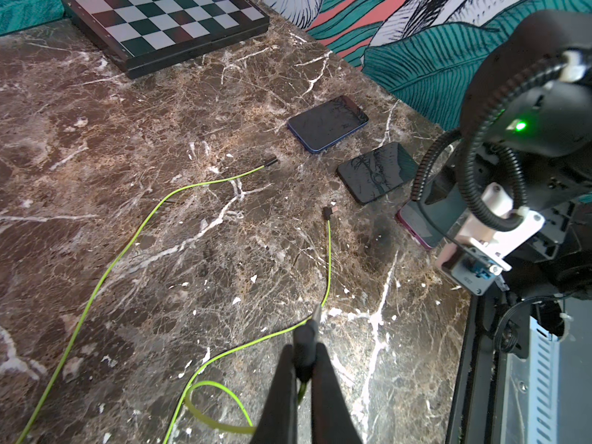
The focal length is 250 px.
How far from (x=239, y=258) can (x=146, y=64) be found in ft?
0.975

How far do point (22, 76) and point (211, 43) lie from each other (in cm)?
24.8

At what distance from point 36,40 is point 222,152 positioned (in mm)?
293

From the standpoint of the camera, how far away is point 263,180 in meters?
0.342

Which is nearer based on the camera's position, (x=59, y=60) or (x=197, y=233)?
(x=197, y=233)

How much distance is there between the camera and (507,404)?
288mm

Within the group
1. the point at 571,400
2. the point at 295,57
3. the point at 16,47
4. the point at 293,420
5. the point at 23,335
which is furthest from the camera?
the point at 295,57

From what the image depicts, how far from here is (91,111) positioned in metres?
0.322

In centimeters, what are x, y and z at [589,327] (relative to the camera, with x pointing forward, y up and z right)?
(37.0, -15.2, 45.0)

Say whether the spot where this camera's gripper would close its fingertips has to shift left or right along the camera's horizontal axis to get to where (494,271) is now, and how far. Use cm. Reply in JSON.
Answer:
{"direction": "right", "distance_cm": 16.9}

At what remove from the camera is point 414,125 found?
1.597ft

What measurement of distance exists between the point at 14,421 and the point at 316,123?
436mm

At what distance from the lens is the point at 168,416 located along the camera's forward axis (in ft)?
0.710

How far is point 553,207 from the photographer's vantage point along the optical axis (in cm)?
22.4

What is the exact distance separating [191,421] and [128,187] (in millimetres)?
233

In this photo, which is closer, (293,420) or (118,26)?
(293,420)

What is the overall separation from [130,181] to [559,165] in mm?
407

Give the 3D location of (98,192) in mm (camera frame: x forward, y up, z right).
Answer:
(281, 30, -216)

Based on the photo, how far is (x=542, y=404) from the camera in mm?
299

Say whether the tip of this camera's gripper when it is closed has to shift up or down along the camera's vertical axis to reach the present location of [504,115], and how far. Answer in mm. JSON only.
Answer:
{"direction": "up", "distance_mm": 106}

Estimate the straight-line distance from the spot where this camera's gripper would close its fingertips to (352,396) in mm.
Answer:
206

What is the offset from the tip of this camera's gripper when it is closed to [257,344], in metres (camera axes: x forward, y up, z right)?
(0.158, -0.067, -0.042)

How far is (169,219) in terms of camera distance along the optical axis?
0.287 meters

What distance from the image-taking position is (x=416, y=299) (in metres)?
0.321

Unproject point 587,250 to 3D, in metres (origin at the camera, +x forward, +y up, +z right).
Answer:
(0.250, -0.028, 0.305)

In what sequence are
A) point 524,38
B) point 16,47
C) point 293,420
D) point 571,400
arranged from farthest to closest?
1. point 16,47
2. point 571,400
3. point 524,38
4. point 293,420

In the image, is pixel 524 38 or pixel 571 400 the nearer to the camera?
pixel 524 38
